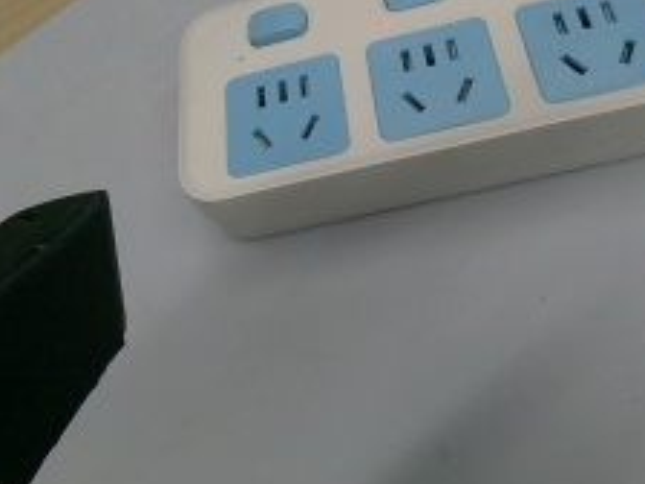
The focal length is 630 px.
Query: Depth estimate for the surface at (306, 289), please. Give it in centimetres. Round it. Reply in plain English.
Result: The camera is separated from the surface at (306, 289) by 18 cm.
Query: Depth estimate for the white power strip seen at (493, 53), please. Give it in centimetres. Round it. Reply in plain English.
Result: The camera is separated from the white power strip seen at (493, 53) by 16 cm.
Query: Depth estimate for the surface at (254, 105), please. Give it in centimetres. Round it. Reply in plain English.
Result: The camera is separated from the surface at (254, 105) by 18 cm.
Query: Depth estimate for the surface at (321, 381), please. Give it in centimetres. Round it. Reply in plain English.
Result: The camera is separated from the surface at (321, 381) by 17 cm.
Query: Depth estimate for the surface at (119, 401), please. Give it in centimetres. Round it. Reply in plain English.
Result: The camera is separated from the surface at (119, 401) by 18 cm.
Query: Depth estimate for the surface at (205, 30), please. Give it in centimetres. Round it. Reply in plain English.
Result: The camera is separated from the surface at (205, 30) by 20 cm.
